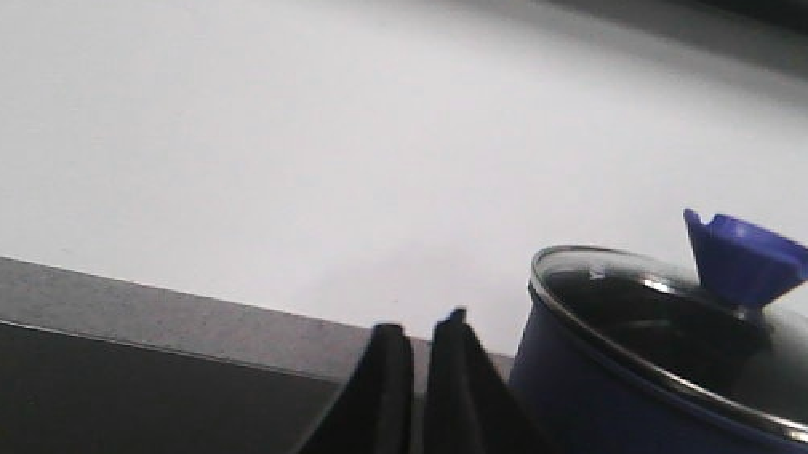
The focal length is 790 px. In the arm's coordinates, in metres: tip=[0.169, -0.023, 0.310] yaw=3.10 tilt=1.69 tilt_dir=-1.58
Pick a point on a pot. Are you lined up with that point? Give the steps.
Pot: pixel (680, 443)
Spot straight below the gripper: below the picture
Gap right in the picture ≈ 0.117 m
Gap up in the picture ≈ 0.139 m
Picture right, in the arm's axes = (cos(yaw), sin(yaw)) = (cos(3.10), sin(3.10)) = (-0.999, 0.042)
Picture up, in the arm's axes = (-sin(yaw), cos(yaw)) = (-0.042, -0.999)
Move = gap right × picture right + gap up × picture up = 0.117 × (-0.999, 0.042) + 0.139 × (-0.042, -0.999) = (-0.123, -0.134) m
New position = tip + move = (0.169, -0.023) + (-0.123, -0.134) = (0.046, -0.157) m
Distance to move = √((-0.123)² + (-0.134)²) = 0.182 m
Lined up (within 0.02 m)? 0.182 ≥ 0.02, so no
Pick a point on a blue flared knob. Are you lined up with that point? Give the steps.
Blue flared knob: pixel (754, 259)
Spot straight below the gripper: below the picture
Gap right in the picture ≈ 0.145 m
Gap up in the picture ≈ 0.192 m
Picture right, in the arm's axes = (cos(yaw), sin(yaw)) = (cos(3.10), sin(3.10)) = (-0.999, 0.042)
Picture up, in the arm's axes = (-sin(yaw), cos(yaw)) = (-0.042, -0.999)
Move = gap right × picture right + gap up × picture up = 0.145 × (-0.999, 0.042) + 0.192 × (-0.042, -0.999) = (-0.153, -0.186) m
New position = tip + move = (0.169, -0.023) + (-0.153, -0.186) = (0.016, -0.209) m
Distance to move = √((-0.153)² + (-0.186)²) = 0.241 m
Lined up (within 0.02 m)? 0.241 ≥ 0.02, so no
